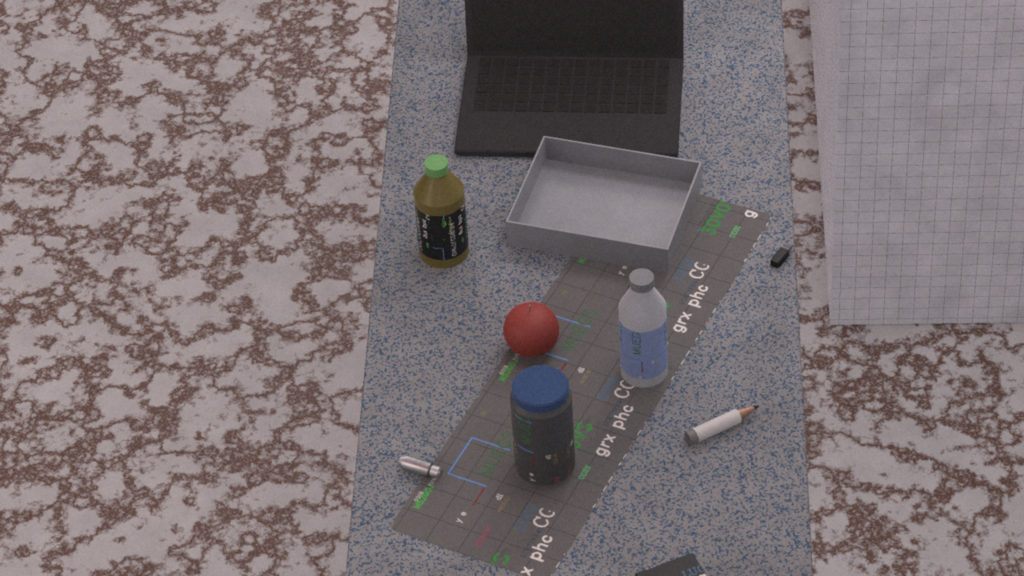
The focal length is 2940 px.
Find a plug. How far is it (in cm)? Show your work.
Position in the image: (420, 466)
Opposite edges: (399, 460), (441, 473)
Size in the image = √((441 - 399)² + (473 - 460)²) = 44 px
Actual size ≈ 5.4 cm
Depth = focal length × actual size / size in the image = 2940 × 5.4 / 44 = 360.8 cm
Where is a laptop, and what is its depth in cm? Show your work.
Position in the image: (571, 75)
Opposite edges: (464, 78), (682, 78)
Size in the image = 682 - 464 = 218 px
Actual size ≈ 30.0 cm
Depth = focal length × actual size / size in the image = 2940 × 30.0 / 218 = 404.6 cm
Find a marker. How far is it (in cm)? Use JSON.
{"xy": [717, 425], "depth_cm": 355.8}
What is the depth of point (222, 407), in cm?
475.3
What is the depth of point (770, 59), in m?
4.068
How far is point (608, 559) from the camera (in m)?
3.436
